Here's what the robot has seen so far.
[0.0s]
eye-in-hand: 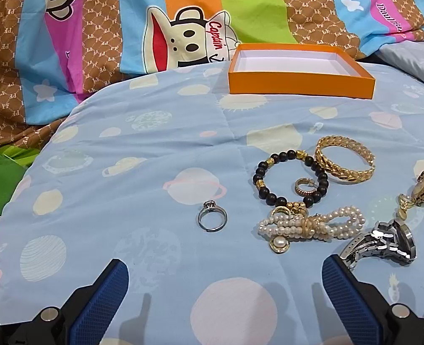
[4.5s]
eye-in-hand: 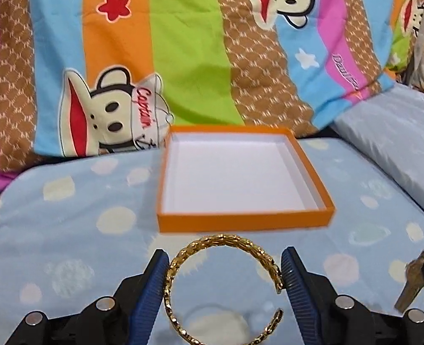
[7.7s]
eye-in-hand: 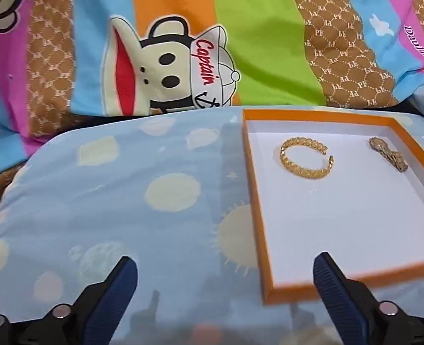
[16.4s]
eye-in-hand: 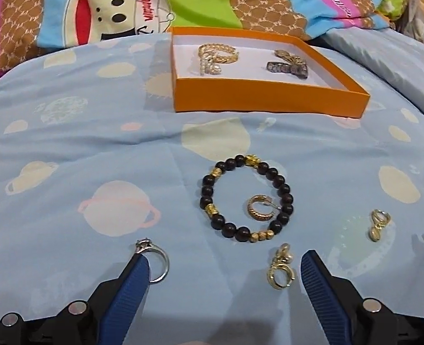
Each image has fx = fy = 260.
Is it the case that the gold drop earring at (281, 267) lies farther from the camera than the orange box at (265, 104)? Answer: No
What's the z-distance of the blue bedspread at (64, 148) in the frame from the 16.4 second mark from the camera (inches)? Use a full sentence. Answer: The camera sees the blue bedspread at (64, 148) in the frame from the 16.4 second mark at a depth of 7.1 inches.
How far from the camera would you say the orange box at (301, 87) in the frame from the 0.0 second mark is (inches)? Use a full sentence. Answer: From the lens, the orange box at (301, 87) in the frame from the 0.0 second mark is about 12.4 inches away.
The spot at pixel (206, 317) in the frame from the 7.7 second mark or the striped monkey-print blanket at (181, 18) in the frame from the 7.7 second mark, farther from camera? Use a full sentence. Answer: Of the spot at pixel (206, 317) in the frame from the 7.7 second mark and the striped monkey-print blanket at (181, 18) in the frame from the 7.7 second mark, the one farther from the camera is the striped monkey-print blanket at (181, 18) in the frame from the 7.7 second mark.
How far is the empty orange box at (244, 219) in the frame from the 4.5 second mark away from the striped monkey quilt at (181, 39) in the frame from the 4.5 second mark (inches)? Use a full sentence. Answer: The real-world distance between the empty orange box at (244, 219) in the frame from the 4.5 second mark and the striped monkey quilt at (181, 39) in the frame from the 4.5 second mark is approximately 14.4 inches.
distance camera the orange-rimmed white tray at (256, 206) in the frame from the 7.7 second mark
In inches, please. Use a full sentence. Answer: From where the picture was taken, the orange-rimmed white tray at (256, 206) in the frame from the 7.7 second mark is about 7.2 inches away.
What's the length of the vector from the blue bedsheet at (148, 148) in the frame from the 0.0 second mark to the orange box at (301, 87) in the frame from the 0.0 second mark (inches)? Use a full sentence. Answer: The Euclidean distance from the blue bedsheet at (148, 148) in the frame from the 0.0 second mark to the orange box at (301, 87) in the frame from the 0.0 second mark measures 8.3 inches.
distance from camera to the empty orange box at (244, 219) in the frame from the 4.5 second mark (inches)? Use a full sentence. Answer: In camera coordinates, the empty orange box at (244, 219) in the frame from the 4.5 second mark has a depth of 10.8 inches.
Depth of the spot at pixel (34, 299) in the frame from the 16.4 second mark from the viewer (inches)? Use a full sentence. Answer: Relative to the camera, the spot at pixel (34, 299) in the frame from the 16.4 second mark sits at a depth of 3.9 inches.
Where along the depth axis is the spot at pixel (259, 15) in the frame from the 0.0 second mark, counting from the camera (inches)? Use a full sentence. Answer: The distance between the lens and the spot at pixel (259, 15) in the frame from the 0.0 second mark is 19.7 inches.
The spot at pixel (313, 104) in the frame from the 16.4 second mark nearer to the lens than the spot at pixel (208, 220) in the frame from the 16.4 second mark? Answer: No
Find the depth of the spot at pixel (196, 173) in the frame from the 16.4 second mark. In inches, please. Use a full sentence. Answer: From the look of it, the spot at pixel (196, 173) in the frame from the 16.4 second mark is 6.8 inches from the camera.
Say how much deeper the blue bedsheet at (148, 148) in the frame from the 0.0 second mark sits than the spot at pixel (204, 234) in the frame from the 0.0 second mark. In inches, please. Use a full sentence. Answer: Relative to the spot at pixel (204, 234) in the frame from the 0.0 second mark, the blue bedsheet at (148, 148) in the frame from the 0.0 second mark is further back by 3.6 inches.
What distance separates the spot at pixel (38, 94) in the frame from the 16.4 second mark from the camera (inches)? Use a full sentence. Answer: Seen from the camera, the spot at pixel (38, 94) in the frame from the 16.4 second mark lies at a depth of 9.4 inches.
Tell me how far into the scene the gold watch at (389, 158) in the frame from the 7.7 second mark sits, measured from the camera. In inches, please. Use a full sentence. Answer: Measured from the camera, the gold watch at (389, 158) in the frame from the 7.7 second mark is 9.9 inches away.
